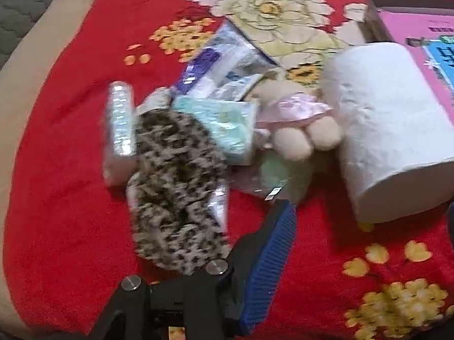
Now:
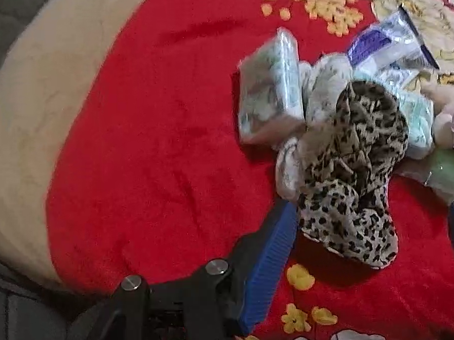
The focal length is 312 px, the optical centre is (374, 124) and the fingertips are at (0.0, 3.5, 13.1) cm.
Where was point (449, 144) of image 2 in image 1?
[261, 144]
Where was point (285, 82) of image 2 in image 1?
[116, 128]
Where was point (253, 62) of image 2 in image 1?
[104, 117]
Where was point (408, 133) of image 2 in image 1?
[214, 145]
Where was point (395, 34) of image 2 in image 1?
[224, 47]
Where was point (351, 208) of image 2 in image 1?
[162, 226]
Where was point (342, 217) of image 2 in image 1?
[155, 235]
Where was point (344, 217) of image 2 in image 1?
[155, 235]
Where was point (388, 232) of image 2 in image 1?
[216, 243]
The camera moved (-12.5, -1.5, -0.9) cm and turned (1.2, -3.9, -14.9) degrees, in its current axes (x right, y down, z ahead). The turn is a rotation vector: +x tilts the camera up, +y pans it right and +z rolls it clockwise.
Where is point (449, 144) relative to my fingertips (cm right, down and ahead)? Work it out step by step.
Match in image 1: (261, 144)
Lens distortion: small
Corrected for the turn = (261, 144) rotated by (-1.2, 3.9, 14.9) degrees = (282, 124)
Parallax in x = 282 - 449 = -167 px
Pixels from centre = 282 - 374 = -92 px
Depth = (focal length * move right - pixels from centre * move ahead) / parallax = (312 * (-12.5) - (-92) * (-0.9)) / (-167) = (-3900 - 82.8) / (-167) = -3982.8 / (-167) = 23.8 cm
Right of the camera = (x - centre x) * depth / focal length = (449 - 374) * 23.8 / 312 = 5.7 cm
Down from the camera = (y - centre y) * depth / focal length = (144 - 124) * 23.8 / 312 = 1.5 cm
Offset = (right, down, depth) - fingertips = (5.7, 1.5, 23.8) - (0.0, 3.5, 13.1) = (5.7, -2.0, 10.7) cm
Between the fingers? no
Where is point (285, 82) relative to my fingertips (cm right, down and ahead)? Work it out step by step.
Match in image 1: (116, 128)
Lens distortion: too large to triangulate
Depth ~ 20.5 cm
Right of the camera ~ -6.1 cm
Down from the camera ~ -2.9 cm
Offset = (right, down, depth) - fingertips = (-6.1, -2.9, 20.5) - (0.0, 3.5, 13.1) = (-6.1, -6.4, 7.4) cm
Between the fingers? no
